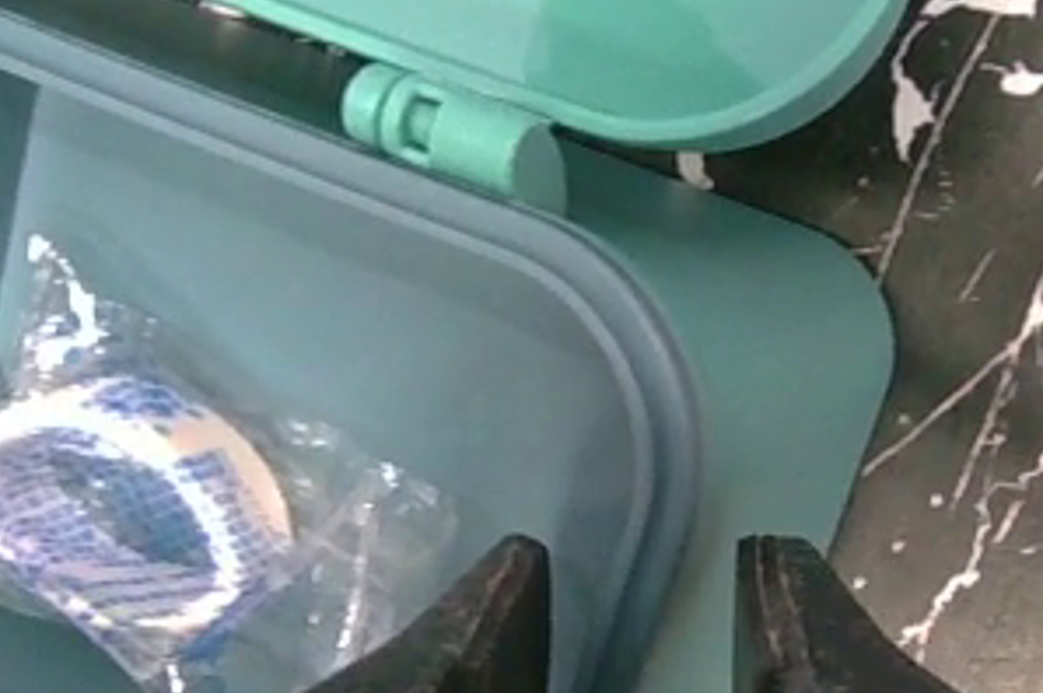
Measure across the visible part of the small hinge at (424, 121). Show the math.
Physical size ≈ 2.2 cm
Edges: (344, 93), (565, 172)
Apparent size = √((565 - 344)² + (172 - 93)²) = 235 px
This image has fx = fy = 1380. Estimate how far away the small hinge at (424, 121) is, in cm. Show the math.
Depth = focal length · physical size / apparent size = 1380 · 2.2 / 235 = 12.9 cm
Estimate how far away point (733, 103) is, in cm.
13.6
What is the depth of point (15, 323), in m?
0.179
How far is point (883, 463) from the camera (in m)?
0.252
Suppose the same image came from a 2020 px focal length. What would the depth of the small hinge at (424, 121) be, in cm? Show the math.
Depth = focal length · physical size / apparent size = 2020 · 2.2 / 235 = 18.9 cm
